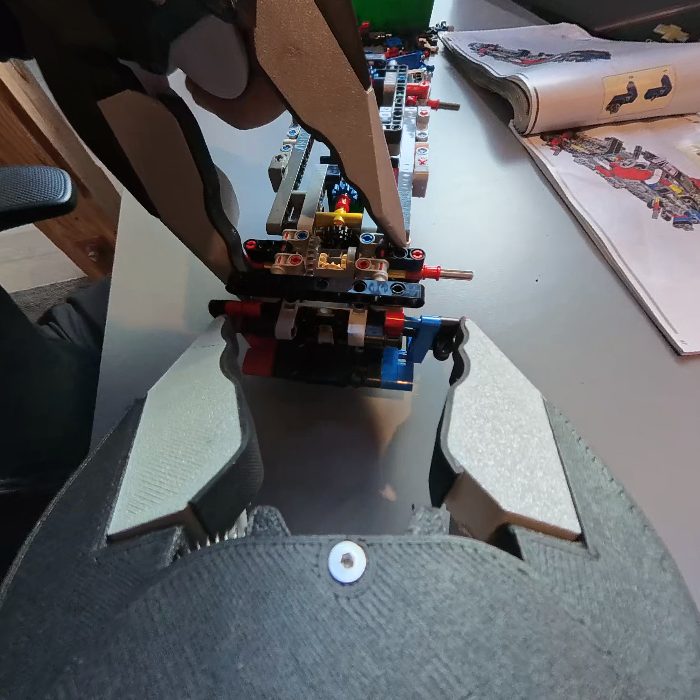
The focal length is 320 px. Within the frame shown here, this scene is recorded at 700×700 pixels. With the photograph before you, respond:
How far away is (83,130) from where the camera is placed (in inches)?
4.47

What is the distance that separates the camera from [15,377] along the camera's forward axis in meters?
0.167

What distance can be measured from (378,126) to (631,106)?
336 mm

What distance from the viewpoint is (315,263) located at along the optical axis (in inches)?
5.75

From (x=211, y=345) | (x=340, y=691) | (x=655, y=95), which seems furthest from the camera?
(x=655, y=95)

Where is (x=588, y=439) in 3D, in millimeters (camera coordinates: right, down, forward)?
(125, 47, 168)

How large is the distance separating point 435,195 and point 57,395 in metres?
0.305

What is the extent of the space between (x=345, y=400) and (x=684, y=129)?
421 mm

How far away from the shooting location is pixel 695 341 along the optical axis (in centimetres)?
19.3

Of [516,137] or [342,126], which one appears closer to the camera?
[342,126]

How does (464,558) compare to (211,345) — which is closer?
(464,558)

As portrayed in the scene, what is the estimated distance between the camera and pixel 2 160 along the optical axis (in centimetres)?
73.4

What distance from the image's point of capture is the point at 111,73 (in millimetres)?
105

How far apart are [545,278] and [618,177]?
0.460ft

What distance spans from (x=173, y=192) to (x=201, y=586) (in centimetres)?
13.6

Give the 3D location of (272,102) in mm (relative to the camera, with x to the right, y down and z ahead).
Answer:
(-36, -114, 142)

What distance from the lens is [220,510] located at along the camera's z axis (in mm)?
65

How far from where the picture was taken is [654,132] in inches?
11.92

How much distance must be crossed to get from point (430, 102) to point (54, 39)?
255 millimetres

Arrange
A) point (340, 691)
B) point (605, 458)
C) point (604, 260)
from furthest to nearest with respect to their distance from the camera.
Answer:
point (604, 260), point (605, 458), point (340, 691)

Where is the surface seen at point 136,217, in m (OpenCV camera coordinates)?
(-0.177, -0.110, 0.257)

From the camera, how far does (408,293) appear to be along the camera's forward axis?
13.1 cm

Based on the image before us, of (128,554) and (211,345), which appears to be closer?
(128,554)
